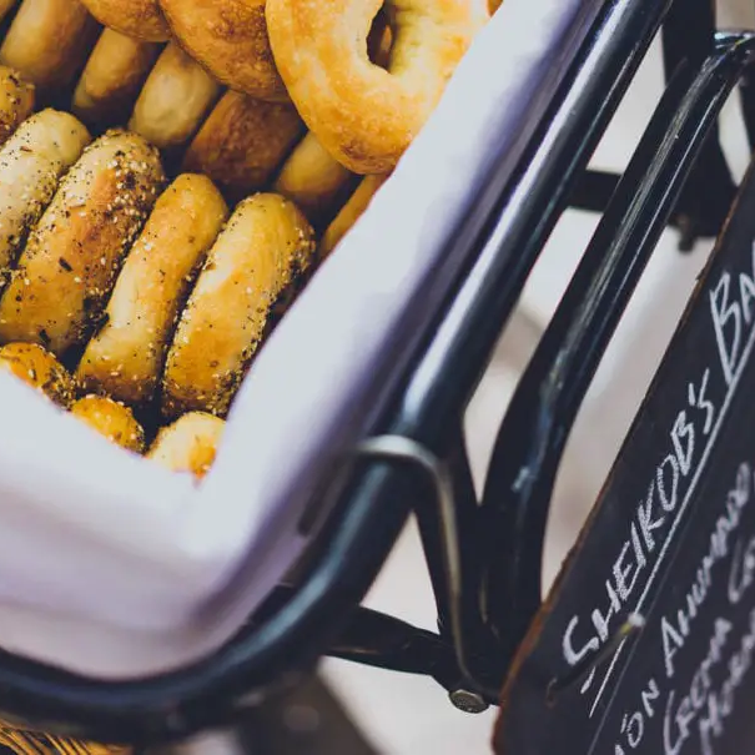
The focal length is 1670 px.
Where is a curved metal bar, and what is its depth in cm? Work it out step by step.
Position in the image: (597, 323)
Opposite edges: (489, 620), (719, 38)
Size in pixels = √((719 - 489)² + (620 - 38)²) = 626 px
Real size ≈ 29.0 cm
Depth = focal length × real size / size in pixels = 1670 × 29.0 / 626 = 77.4 cm
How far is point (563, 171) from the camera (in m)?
0.757
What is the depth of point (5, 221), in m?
0.956
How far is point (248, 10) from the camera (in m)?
0.919
